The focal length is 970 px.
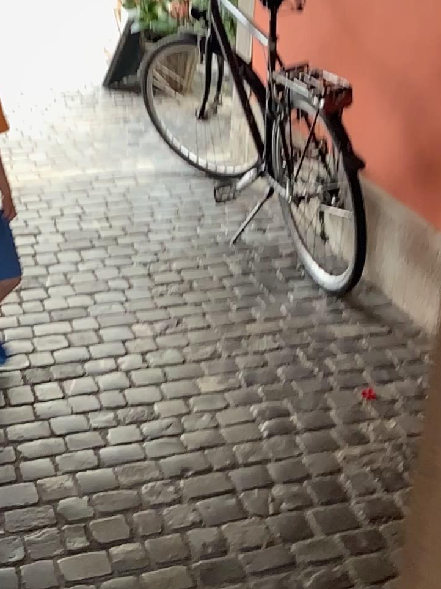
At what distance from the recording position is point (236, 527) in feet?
7.43

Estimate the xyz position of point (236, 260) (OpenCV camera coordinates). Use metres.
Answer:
(0.06, -0.12, 3.62)

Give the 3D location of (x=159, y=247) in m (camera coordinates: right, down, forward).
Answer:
(-0.24, -0.18, 3.72)

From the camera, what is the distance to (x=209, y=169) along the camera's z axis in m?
4.38

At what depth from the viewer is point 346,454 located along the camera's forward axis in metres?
2.55

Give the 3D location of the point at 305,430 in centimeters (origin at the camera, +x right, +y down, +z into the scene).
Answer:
(23, 37, 264)

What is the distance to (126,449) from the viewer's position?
2531 mm

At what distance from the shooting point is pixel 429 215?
10.7 ft

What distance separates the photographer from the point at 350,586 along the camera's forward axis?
2119 millimetres

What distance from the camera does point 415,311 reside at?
10.5ft

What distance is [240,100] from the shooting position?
3.63 meters

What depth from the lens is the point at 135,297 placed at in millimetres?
3330
